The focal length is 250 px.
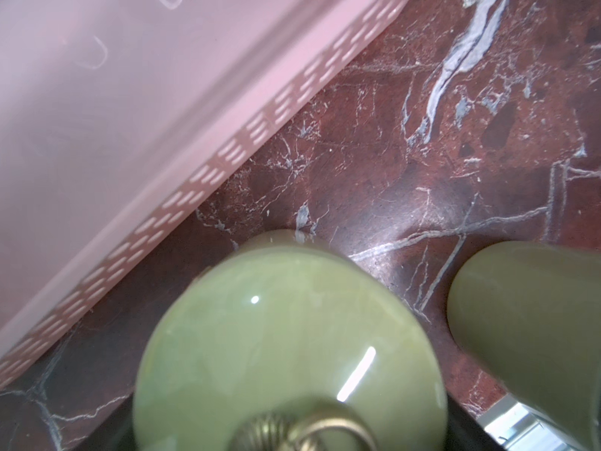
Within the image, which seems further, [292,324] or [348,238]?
[348,238]

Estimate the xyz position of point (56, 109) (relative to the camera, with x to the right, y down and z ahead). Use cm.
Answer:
(-14.2, -6.3, 13.8)

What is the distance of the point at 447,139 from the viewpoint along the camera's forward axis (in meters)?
0.157

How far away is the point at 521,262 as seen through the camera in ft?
0.446

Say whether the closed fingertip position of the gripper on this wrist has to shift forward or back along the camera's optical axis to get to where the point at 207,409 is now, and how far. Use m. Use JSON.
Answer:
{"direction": "back", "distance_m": 0.039}

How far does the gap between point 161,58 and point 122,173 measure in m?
0.066

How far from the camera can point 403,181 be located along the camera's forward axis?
0.158 metres

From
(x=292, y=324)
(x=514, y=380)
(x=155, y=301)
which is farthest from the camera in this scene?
(x=155, y=301)

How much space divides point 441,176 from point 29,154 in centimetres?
24.7

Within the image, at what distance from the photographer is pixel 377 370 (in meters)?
0.060

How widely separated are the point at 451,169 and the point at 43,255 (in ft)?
0.834

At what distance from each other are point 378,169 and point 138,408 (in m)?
0.149

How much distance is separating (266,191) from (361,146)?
0.063 metres

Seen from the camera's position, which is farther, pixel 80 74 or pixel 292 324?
pixel 80 74

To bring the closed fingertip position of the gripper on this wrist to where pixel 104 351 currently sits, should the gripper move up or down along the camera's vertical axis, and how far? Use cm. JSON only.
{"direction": "down", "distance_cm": 2.6}

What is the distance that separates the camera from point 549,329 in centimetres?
10.5

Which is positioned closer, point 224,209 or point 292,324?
point 292,324

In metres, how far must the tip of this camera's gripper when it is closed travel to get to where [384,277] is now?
0.090

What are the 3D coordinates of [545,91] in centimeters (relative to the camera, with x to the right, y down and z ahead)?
(14.5, -7.4, 15.8)

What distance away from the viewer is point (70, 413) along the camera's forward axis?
15.7 centimetres

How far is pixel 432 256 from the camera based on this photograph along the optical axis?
0.163 meters

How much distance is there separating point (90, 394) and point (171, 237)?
11.2 cm

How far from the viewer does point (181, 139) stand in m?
0.145

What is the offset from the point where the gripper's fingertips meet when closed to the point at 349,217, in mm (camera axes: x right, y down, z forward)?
(35, -55, 62)

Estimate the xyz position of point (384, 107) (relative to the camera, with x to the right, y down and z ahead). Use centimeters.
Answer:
(4.9, -6.6, 15.3)

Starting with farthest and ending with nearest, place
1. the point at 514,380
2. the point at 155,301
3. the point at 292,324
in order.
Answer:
the point at 155,301 > the point at 514,380 > the point at 292,324

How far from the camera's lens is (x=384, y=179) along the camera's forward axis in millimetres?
157
